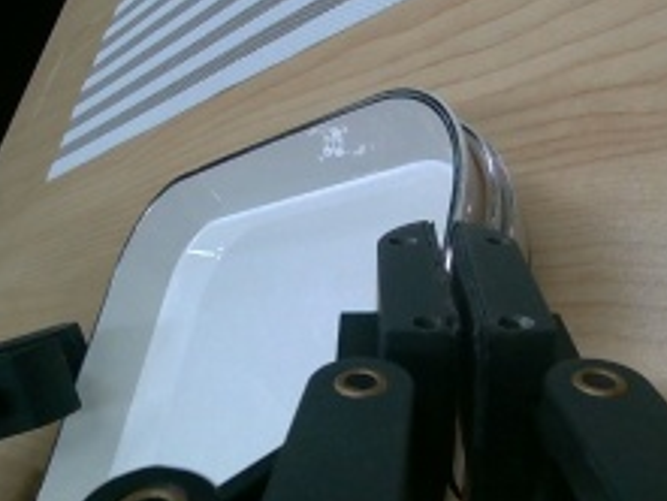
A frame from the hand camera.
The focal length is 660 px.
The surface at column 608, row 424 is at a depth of 6.3 cm.
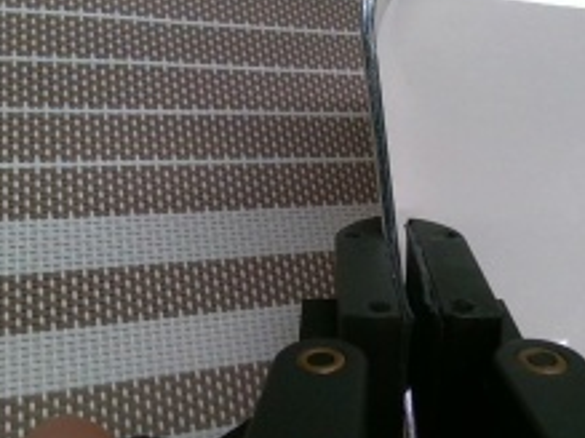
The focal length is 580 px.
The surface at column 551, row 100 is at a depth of 13.5 cm.
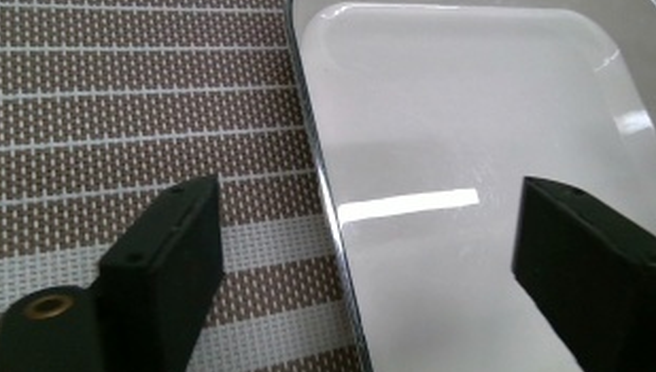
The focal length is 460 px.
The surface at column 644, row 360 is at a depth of 6.4 cm.
